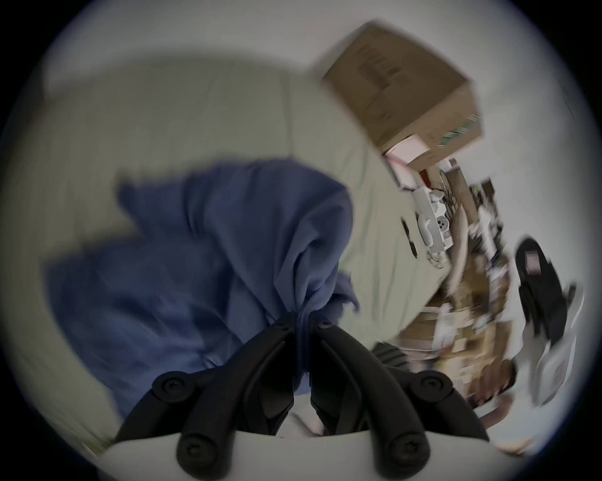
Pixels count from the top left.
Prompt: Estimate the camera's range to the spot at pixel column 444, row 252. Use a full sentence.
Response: Measured from the camera, the spot at pixel column 444, row 252 is 25.7 inches away.

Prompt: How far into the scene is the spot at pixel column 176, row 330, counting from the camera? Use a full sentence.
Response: From the look of it, the spot at pixel column 176, row 330 is 6.2 inches from the camera.

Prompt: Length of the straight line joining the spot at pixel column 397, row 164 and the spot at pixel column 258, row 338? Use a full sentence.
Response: Between the spot at pixel column 397, row 164 and the spot at pixel column 258, row 338, the distance is 30.8 inches.

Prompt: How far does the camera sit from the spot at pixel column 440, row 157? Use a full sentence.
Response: From the viewpoint of this photo, the spot at pixel column 440, row 157 is 28.7 inches away.

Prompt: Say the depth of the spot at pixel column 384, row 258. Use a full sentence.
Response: The range from the camera to the spot at pixel column 384, row 258 is 15.6 inches.

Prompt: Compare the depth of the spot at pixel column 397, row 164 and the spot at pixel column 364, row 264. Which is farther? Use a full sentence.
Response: Between the spot at pixel column 397, row 164 and the spot at pixel column 364, row 264, the more distant from the lens is the spot at pixel column 397, row 164.

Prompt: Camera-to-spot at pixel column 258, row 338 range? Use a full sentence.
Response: The spot at pixel column 258, row 338 has a depth from the camera of 3.0 inches.

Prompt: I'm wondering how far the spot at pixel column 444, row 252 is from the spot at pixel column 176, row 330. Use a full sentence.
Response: The actual distance between the spot at pixel column 176, row 330 and the spot at pixel column 444, row 252 is close to 37.3 inches.

